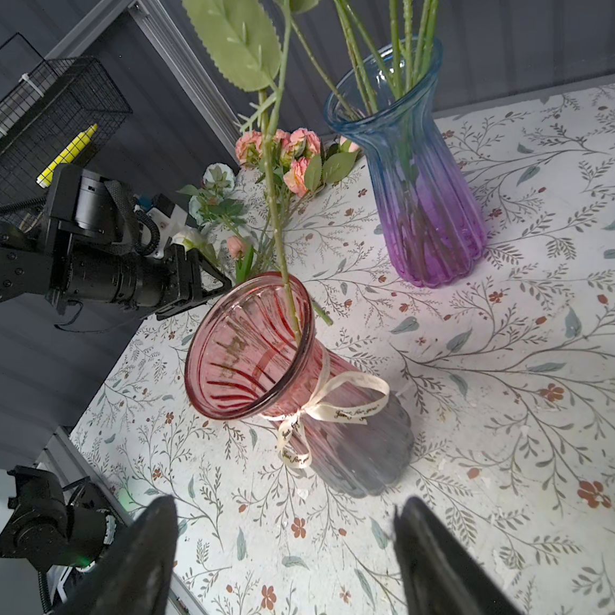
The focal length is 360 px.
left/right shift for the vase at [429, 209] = Right 13.9 cm
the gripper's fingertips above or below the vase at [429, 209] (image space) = Below
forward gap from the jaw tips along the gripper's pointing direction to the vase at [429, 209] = 28.3 cm
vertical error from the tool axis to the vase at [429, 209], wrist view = Up 1.5 cm
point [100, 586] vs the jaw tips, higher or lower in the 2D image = Lower
